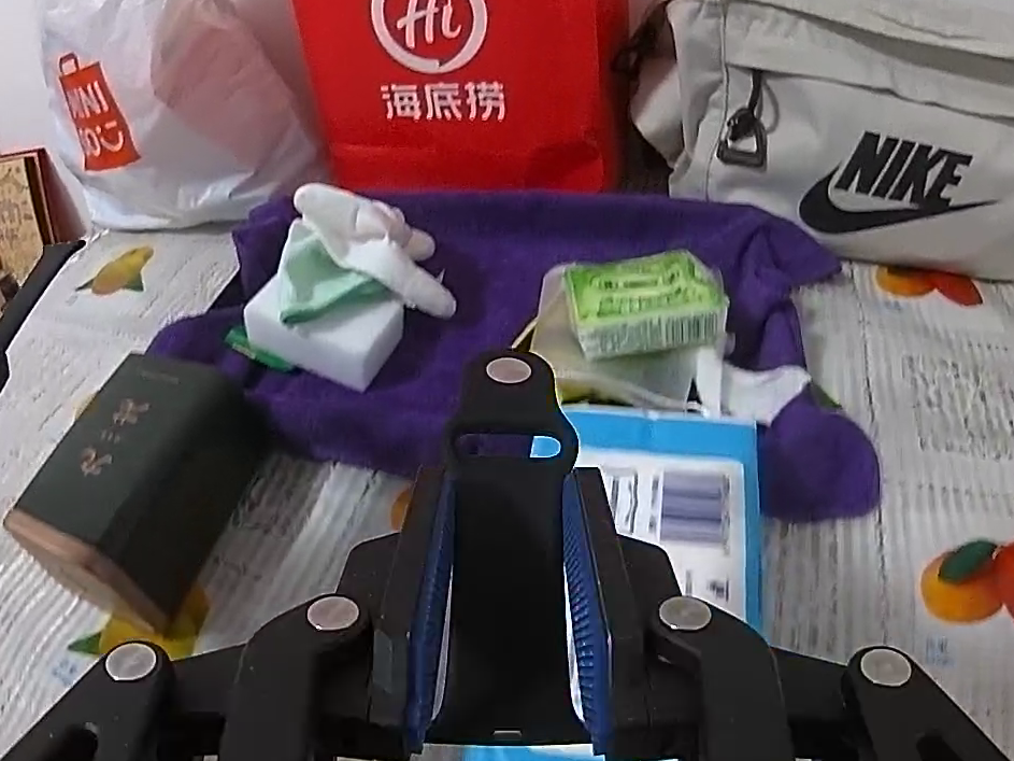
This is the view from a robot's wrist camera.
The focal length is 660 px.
Q: would the green tissue pack be more than 4.6 centimeters across
A: Yes
Q: What distance is the white plastic bag at x=174, y=122 from the camera at? Use centimeters. Leave out the unit.
A: 43.5
Q: Which of the purple towel and the green tissue pack is the camera farther from?
A: purple towel
